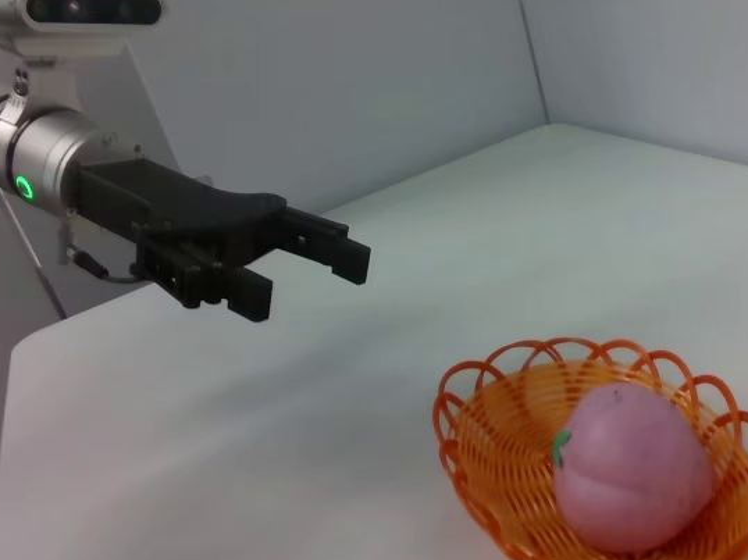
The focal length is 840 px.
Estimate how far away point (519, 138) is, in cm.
93.1
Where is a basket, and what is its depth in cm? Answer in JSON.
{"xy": [492, 417], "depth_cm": 41.4}
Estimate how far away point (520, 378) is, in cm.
42.6
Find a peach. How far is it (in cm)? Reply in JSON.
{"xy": [631, 466], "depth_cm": 32.0}
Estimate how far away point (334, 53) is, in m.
0.863
